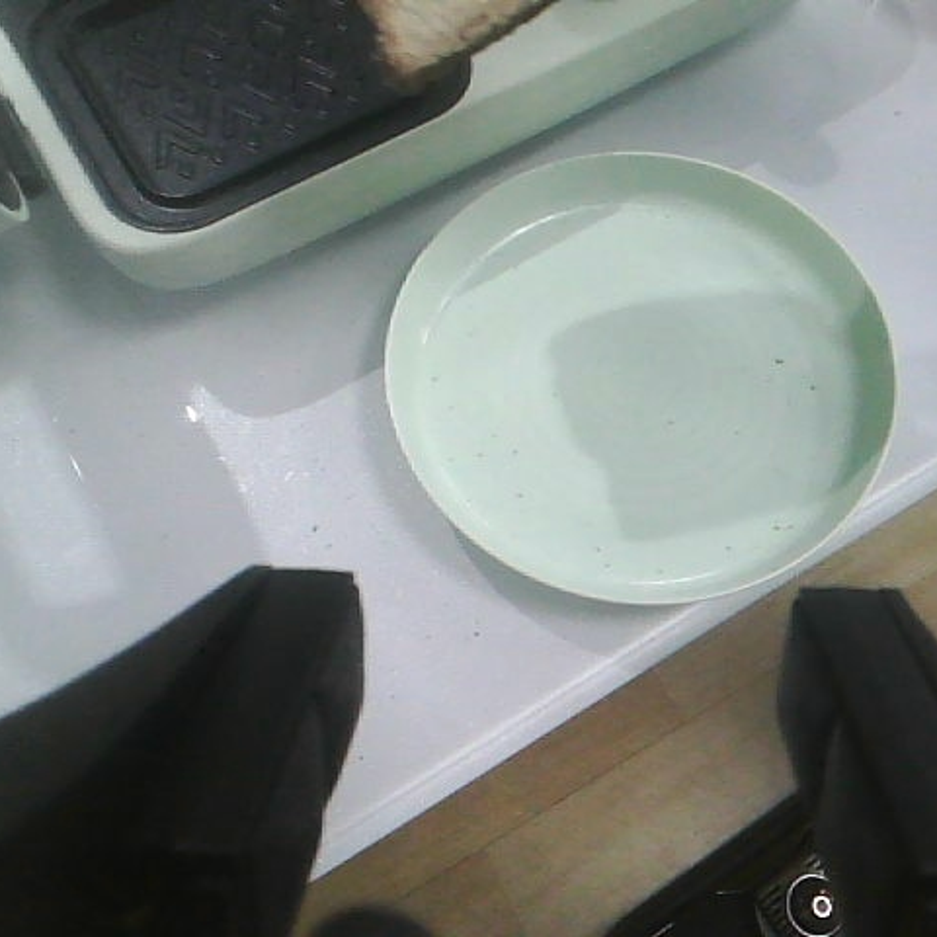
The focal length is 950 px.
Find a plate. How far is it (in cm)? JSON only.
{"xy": [641, 360], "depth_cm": 36.4}
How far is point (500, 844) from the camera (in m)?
1.01
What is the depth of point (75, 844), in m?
0.07
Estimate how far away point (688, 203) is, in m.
0.39
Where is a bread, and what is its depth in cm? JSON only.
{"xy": [422, 34], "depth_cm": 22.6}
